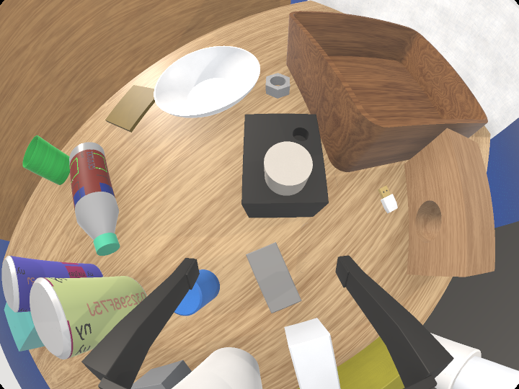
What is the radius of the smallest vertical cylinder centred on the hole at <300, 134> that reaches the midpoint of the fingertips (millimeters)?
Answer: approximately 112mm
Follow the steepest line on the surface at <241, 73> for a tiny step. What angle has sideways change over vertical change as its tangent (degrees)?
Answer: approximately 46 deg
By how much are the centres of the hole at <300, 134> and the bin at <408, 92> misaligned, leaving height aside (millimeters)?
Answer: approximately 191mm
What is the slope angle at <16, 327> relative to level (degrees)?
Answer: approximately 0 deg
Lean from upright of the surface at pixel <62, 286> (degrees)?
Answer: approximately 0 deg
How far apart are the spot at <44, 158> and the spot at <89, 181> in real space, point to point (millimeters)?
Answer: approximately 148mm
